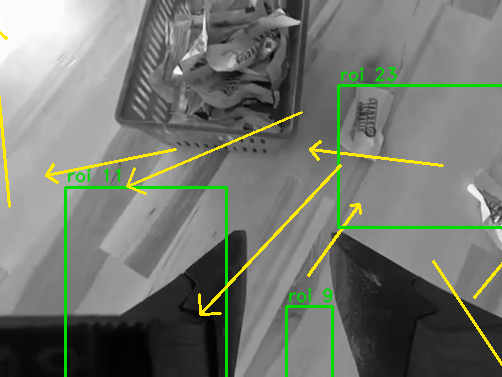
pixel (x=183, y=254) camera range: 237 mm
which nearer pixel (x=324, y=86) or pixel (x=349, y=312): pixel (x=349, y=312)
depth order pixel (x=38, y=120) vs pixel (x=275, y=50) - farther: pixel (x=38, y=120)
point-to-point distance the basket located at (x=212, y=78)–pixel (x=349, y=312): 203 mm
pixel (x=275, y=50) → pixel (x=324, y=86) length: 53 mm
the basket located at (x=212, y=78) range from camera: 248 mm
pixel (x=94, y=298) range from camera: 232 mm
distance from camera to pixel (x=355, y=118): 259 mm
